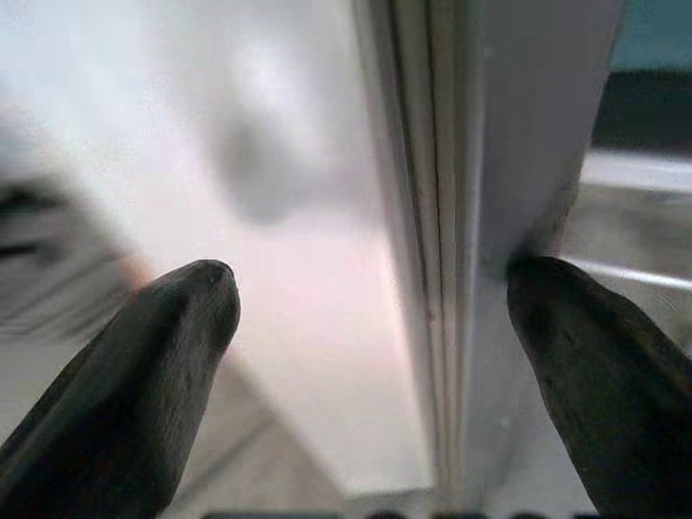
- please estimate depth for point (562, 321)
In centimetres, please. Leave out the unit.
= 8.0
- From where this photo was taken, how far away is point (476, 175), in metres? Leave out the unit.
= 0.078
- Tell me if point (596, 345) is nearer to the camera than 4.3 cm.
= No
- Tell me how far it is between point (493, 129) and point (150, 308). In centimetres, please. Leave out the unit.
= 6.4
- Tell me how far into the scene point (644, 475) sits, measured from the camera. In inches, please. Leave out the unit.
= 2.4
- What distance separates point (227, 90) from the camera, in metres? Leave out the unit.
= 0.094
